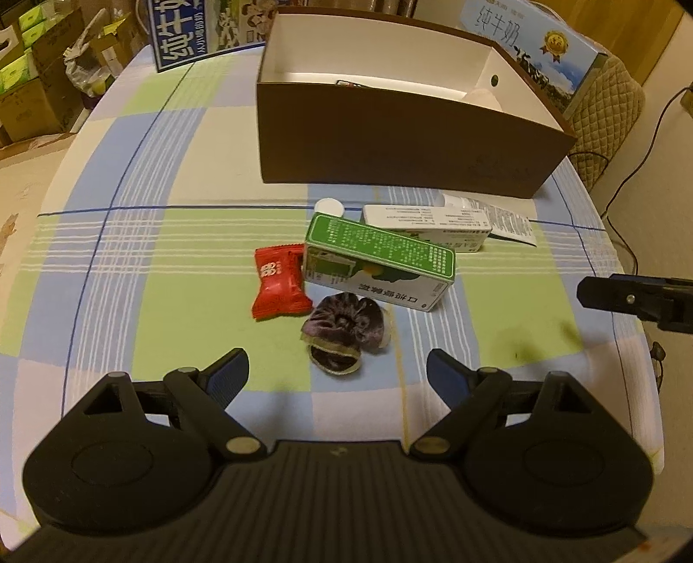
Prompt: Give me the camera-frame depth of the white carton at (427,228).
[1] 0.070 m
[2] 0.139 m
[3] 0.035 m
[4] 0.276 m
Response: 4

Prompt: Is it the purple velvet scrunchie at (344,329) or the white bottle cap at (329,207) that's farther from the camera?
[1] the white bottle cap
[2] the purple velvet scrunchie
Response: 1

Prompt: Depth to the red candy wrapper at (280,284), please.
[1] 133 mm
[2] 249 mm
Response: 2

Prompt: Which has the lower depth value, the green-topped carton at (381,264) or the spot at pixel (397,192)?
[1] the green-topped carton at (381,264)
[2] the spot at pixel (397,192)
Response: 1

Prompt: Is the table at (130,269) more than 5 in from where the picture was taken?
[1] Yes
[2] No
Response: 1

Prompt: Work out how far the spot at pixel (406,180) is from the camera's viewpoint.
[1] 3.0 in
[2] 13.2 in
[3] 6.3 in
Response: 2

